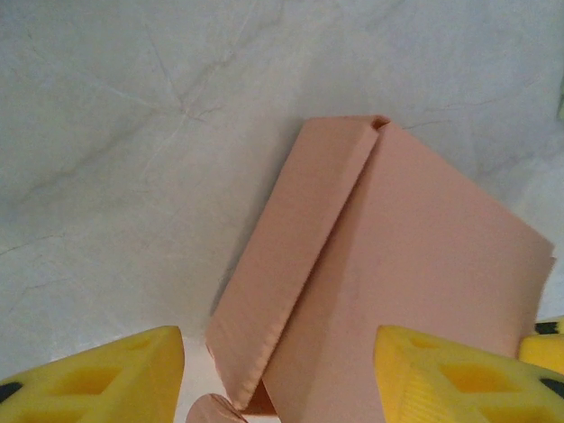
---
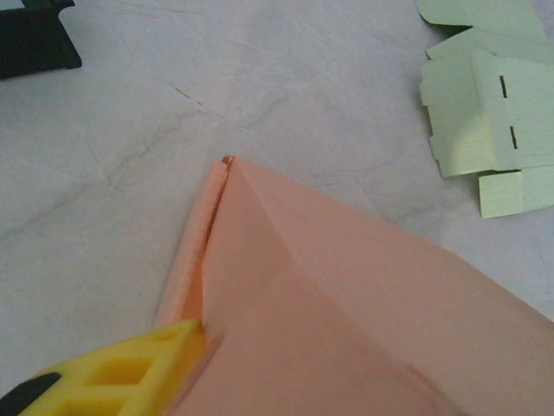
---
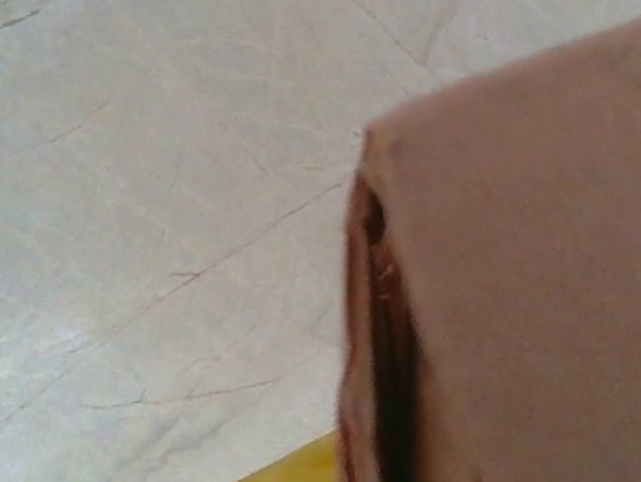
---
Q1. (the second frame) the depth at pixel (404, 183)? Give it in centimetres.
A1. 25.0 cm

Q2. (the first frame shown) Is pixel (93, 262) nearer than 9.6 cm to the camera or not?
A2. No

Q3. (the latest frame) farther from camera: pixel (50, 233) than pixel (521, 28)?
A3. No

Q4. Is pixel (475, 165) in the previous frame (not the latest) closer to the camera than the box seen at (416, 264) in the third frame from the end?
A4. No

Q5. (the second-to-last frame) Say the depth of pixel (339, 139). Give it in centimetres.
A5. 23.5 cm

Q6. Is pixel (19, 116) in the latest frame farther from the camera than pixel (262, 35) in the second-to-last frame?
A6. No

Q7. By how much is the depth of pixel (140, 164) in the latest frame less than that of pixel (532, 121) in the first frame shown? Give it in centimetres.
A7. 3.2 cm

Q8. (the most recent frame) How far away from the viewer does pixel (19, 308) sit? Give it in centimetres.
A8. 18.5 cm

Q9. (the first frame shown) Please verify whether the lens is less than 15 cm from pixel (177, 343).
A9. Yes

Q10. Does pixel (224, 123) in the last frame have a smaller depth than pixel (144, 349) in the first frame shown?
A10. No

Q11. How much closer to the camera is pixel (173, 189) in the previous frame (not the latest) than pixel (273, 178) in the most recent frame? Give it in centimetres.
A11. 3.0 cm

